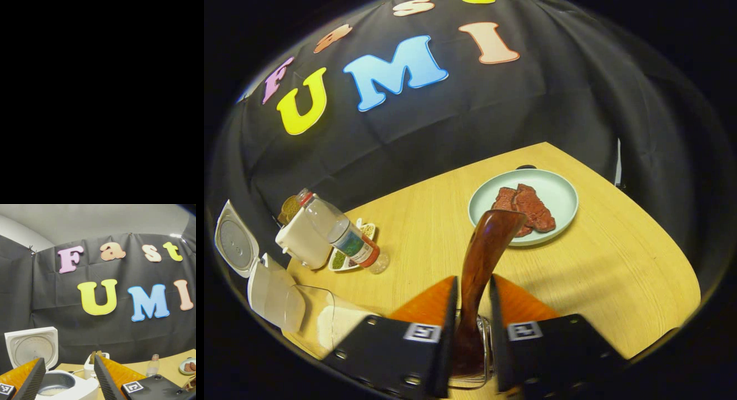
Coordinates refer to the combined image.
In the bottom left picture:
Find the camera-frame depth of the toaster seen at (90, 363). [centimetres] 60.4cm.
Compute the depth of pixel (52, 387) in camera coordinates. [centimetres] 42.4cm.
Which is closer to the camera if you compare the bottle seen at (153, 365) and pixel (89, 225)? The bottle seen at (153, 365).
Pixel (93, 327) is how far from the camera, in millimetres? 1008mm.
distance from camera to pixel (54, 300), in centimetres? 111.4cm.
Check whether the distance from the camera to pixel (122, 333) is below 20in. No.
